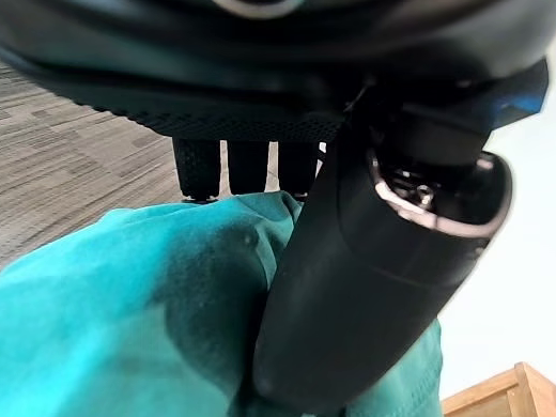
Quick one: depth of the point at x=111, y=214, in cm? 10.4 cm.
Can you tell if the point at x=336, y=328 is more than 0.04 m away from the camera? Yes.
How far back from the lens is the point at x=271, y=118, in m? 0.069 m.
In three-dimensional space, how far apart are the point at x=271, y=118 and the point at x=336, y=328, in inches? 1.8 in.
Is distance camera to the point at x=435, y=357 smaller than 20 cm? Yes.
